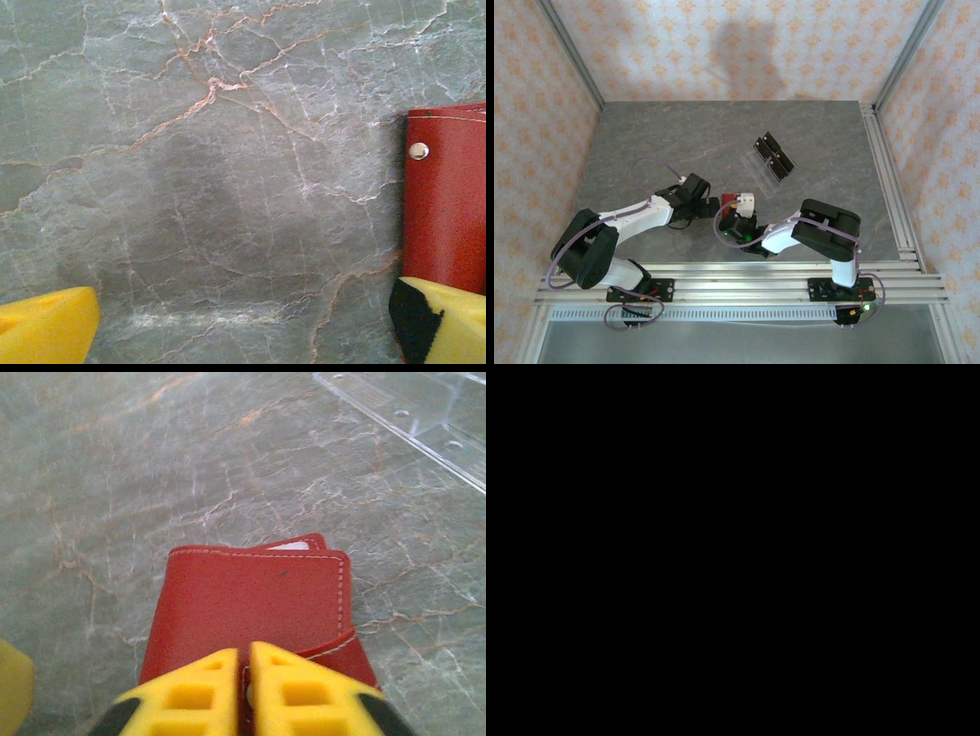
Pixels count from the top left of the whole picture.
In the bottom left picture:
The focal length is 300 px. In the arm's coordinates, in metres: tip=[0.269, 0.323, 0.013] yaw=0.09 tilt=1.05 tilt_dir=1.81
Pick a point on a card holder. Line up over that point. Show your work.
Card holder: pixel (254, 595)
Spot straight below the gripper: (247, 663)
Gap right in the image ≈ 0.000 m
Gap up in the image ≈ 0.028 m
Image right, in the arm's axes = (cos(yaw), sin(yaw)) = (cos(0.09), sin(0.09)) = (0.996, 0.090)
Image up, in the arm's axes = (-sin(yaw), cos(yaw)) = (-0.090, 0.996)
Move = gap right × image right + gap up × image up = 0.000 × (0.996, 0.090) + 0.028 × (-0.090, 0.996) = (-0.003, 0.028) m
New position = tip + move = (0.269, 0.323) + (-0.003, 0.028) = (0.266, 0.351) m
Distance to move = √((-0.003)² + 0.028²) = 0.028 m
Lined up before the move (within 0.02 m)? 0.028 ≥ 0.02, so no
